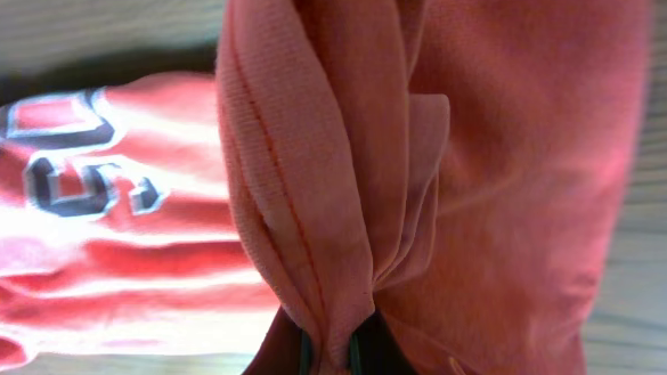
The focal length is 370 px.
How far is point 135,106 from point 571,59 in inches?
5.93

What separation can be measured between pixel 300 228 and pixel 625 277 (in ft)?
0.552

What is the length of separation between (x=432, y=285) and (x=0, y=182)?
0.190 m

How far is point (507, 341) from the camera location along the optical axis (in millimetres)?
169

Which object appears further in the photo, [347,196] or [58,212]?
[58,212]

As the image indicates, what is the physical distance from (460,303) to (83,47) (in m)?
0.182

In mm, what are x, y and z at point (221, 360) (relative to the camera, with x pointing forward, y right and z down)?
(234, -71, 110)

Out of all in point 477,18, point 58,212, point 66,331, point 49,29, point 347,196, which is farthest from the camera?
point 66,331

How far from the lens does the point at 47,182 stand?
15.5cm

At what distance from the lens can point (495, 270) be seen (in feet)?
0.515

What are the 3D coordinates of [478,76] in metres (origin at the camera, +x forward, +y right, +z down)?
(0.121, 0.047, -0.036)

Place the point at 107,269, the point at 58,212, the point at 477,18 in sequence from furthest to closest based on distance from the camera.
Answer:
the point at 107,269 > the point at 58,212 > the point at 477,18

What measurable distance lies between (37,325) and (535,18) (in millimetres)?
271

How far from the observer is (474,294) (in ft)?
0.520

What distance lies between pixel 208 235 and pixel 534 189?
13.4cm

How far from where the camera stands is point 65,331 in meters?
0.199

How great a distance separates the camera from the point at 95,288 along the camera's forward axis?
7.34 inches

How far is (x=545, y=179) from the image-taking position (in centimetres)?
13.7

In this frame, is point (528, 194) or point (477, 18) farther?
point (528, 194)

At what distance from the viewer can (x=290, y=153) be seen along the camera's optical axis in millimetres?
76

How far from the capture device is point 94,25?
0.132 meters

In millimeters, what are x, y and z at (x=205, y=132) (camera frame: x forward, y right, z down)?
(137, -48, -21)

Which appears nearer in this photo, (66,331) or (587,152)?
(587,152)
